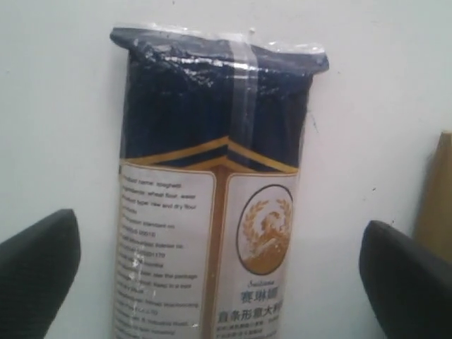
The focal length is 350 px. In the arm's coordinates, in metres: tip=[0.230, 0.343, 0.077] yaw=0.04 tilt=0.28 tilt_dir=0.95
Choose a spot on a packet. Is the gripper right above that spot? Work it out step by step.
Packet: pixel (212, 176)
Going straight down, the gripper lands at: (211, 219)
Error right in the picture ≈ 0.001 m
Error up in the picture ≈ 0.019 m
Picture right, in the arm's axes = (cos(yaw), sin(yaw)) = (cos(0.04), sin(0.04)) = (0.999, 0.040)
Picture up, in the arm's axes = (-sin(yaw), cos(yaw)) = (-0.040, 0.999)
Move = error right · picture right + error up · picture up = 0.001 · (0.999, 0.040) + 0.019 · (-0.040, 0.999) = (0.000, 0.019) m
Goal = tip + move = (0.230, 0.343) + (0.000, 0.019) = (0.230, 0.362) m
Length of the move = √(0.000² + 0.019²) = 0.019 m
Lined up (within 0.02 m)? 0.019 < 0.02, so yes
